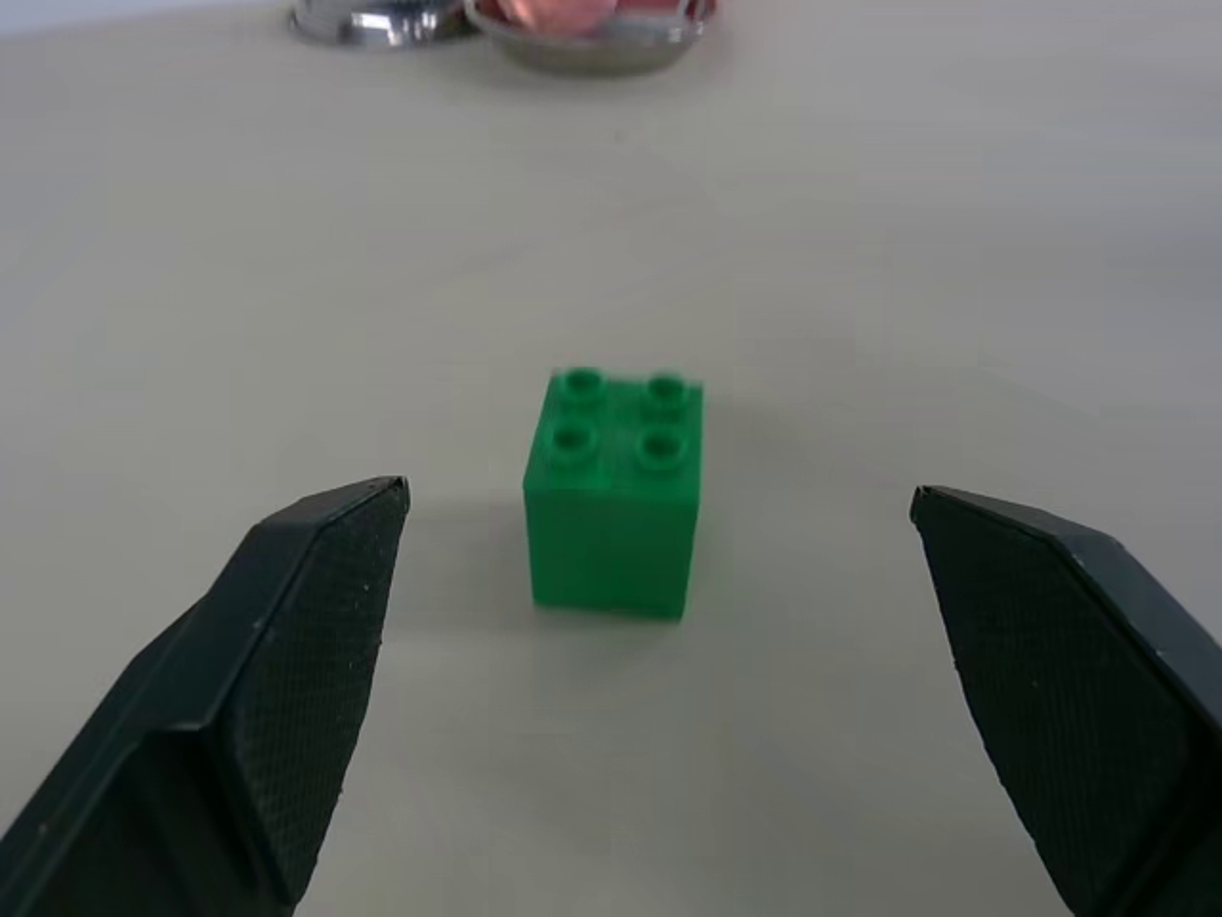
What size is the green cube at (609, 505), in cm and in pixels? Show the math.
Physical size: about 4.8 cm
Opposite edges: (599, 609), (623, 379)
Size in pixels = sqrt((623 - 599)^2 + (609 - 379)^2) = 231 px
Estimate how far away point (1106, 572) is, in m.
0.070
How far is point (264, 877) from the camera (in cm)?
6.4
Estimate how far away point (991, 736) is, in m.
0.081
